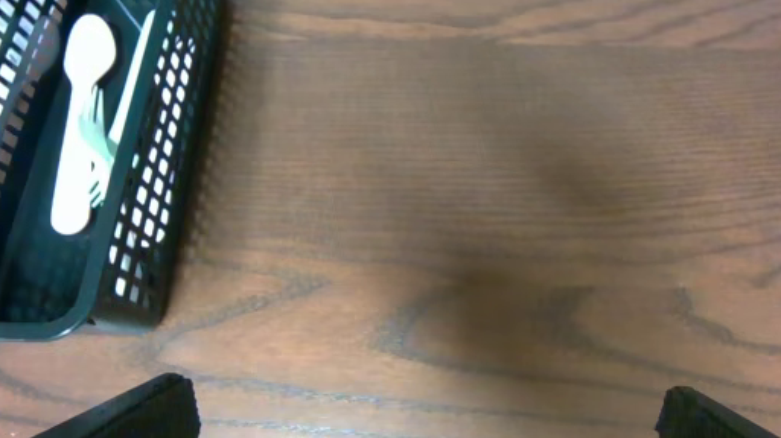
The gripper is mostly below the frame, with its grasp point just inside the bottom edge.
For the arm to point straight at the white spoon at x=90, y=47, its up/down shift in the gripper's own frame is 5.1 centimetres up.
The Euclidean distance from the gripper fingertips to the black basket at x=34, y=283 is 30.0 centimetres.
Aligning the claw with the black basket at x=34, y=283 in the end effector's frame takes 23.1 centimetres to the left and 7.3 centimetres down.
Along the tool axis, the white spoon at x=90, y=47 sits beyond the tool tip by 28.5 centimetres.
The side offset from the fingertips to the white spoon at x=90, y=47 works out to 22.9 centimetres to the left.
